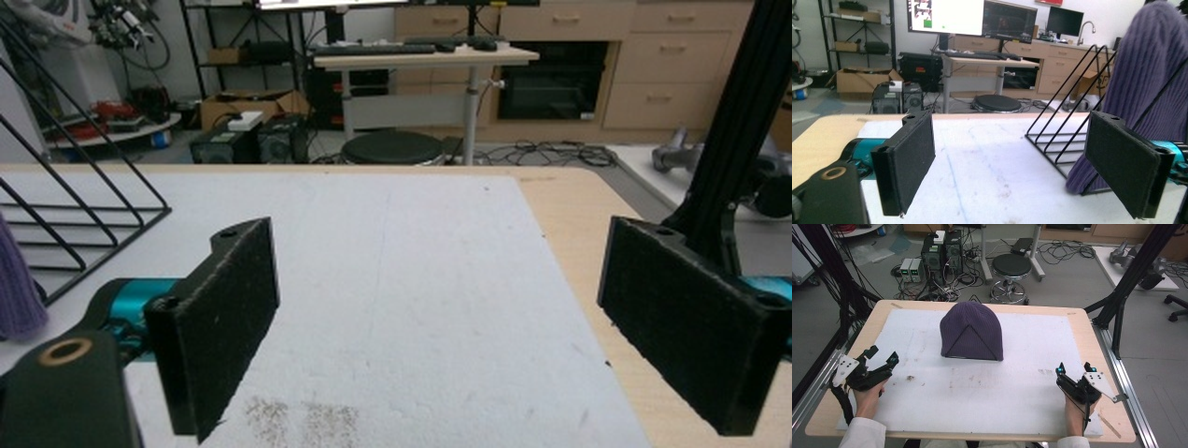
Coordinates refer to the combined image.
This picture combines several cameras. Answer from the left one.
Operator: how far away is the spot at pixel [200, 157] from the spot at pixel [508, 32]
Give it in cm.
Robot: approximately 177.2 centimeters
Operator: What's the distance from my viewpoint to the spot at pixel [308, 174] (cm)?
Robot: approximately 42.7 centimeters
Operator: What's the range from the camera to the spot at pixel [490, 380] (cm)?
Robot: approximately 19.3 centimeters
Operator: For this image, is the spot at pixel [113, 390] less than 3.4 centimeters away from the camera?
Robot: no
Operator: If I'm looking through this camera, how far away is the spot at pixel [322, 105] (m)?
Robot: approximately 2.875 meters
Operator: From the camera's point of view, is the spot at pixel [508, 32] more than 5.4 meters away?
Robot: no
